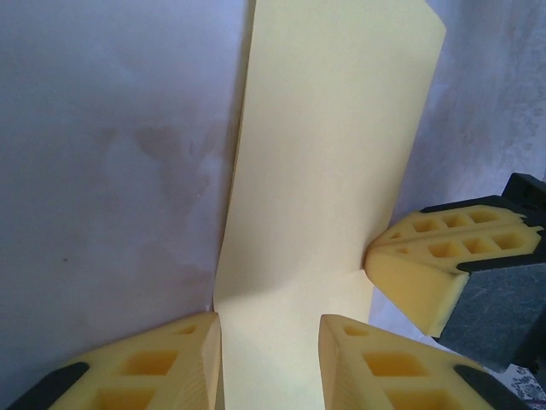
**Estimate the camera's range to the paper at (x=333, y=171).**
12.0 cm.

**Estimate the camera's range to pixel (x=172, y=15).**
6.8 cm.

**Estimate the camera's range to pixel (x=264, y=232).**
10.2 cm.

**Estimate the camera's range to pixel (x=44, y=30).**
5.4 cm.

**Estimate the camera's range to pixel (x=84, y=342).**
7.1 cm.

